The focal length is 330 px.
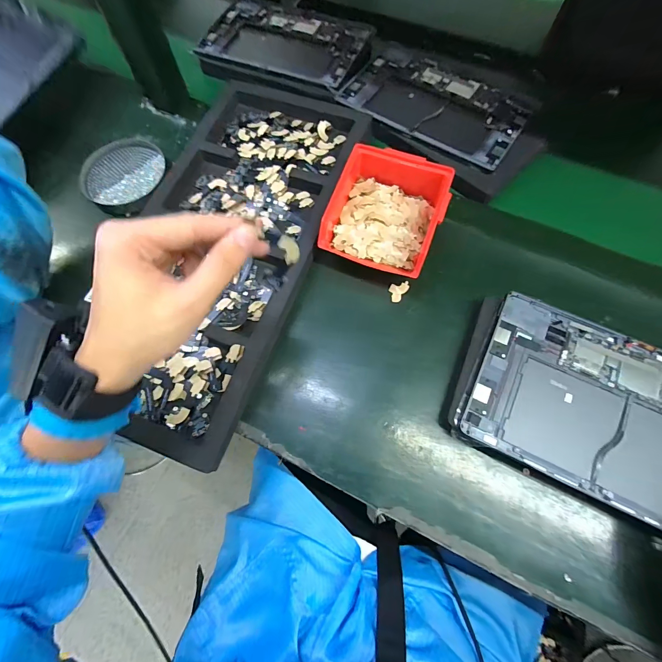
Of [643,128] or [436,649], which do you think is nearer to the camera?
[436,649]

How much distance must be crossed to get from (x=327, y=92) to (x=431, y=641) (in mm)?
705

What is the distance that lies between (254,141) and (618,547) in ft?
1.983

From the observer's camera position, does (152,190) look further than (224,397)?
Yes

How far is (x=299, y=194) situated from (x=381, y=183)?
0.107 meters

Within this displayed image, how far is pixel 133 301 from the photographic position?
0.208 m

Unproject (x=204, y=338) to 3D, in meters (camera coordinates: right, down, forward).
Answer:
(-0.141, 0.008, 0.373)

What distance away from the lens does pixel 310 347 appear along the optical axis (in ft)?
1.300

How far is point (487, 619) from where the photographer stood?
1.346 feet

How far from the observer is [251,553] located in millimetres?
436

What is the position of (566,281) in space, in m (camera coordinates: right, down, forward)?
(0.280, -0.059, 0.397)

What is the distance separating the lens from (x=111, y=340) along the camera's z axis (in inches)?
8.39

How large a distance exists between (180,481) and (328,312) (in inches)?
34.54

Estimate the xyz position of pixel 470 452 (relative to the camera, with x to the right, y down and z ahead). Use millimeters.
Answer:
(142, 124, 340)

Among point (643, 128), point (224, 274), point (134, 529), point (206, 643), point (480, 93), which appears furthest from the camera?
point (134, 529)

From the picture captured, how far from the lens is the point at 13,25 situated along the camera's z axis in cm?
47.4

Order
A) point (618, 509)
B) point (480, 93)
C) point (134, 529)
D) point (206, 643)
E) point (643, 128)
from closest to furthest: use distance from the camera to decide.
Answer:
point (618, 509)
point (206, 643)
point (480, 93)
point (643, 128)
point (134, 529)

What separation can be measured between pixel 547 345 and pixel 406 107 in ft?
1.261

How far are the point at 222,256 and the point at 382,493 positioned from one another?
0.273 m

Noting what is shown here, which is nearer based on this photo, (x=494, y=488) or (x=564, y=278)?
(x=494, y=488)

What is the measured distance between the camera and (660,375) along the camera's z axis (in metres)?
0.329

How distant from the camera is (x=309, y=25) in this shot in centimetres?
55.3

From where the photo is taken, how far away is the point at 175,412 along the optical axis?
35.2cm
